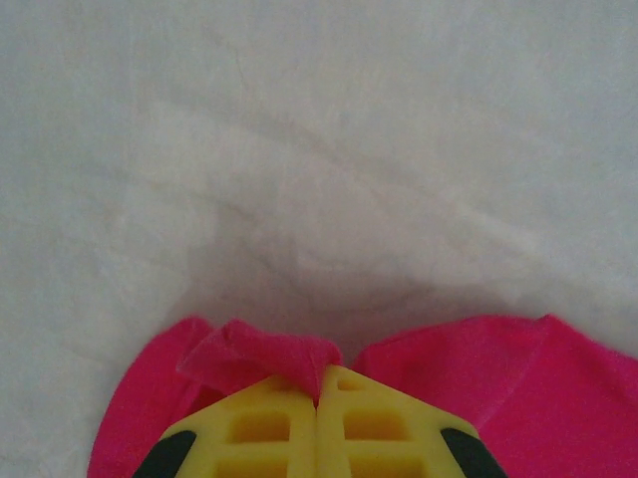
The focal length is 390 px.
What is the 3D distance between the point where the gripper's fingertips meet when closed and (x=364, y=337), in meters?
0.111

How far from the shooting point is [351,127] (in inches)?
7.36

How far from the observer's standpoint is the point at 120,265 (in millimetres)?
175

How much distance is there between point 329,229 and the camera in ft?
0.625

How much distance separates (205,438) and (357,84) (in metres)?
0.167

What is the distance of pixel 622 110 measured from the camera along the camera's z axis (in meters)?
0.212

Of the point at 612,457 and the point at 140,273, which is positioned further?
the point at 612,457

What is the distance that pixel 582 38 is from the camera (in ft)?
0.667

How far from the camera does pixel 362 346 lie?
0.200 m

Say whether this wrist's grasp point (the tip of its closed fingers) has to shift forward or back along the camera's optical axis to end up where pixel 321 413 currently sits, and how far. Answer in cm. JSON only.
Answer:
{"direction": "back", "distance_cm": 2.4}

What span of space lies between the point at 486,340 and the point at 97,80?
22.6 cm

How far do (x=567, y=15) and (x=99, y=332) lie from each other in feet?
0.917

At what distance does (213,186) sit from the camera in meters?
0.179

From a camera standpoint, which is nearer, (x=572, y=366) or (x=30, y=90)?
(x=30, y=90)

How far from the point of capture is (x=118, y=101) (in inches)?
6.61

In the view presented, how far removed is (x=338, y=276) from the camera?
194mm

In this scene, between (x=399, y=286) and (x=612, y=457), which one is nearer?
(x=399, y=286)

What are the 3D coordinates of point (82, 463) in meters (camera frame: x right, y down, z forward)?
(-0.109, 0.105, 0.182)

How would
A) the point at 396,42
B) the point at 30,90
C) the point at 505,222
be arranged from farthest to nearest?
the point at 505,222, the point at 396,42, the point at 30,90

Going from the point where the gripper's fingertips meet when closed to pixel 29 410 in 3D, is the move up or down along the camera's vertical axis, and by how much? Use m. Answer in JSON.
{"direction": "down", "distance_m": 0.042}

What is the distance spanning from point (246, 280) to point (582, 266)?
0.187 meters

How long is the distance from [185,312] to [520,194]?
0.181 meters

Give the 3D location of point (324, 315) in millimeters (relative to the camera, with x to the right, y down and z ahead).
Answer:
(6, 37, 195)

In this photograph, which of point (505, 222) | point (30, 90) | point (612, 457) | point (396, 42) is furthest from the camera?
point (612, 457)

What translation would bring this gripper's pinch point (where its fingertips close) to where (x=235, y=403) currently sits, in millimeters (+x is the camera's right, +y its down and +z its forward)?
(-15, -5, -21)

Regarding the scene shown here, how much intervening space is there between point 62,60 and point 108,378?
14.1cm

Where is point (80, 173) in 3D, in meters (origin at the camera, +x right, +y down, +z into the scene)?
(-0.101, -0.029, 0.168)
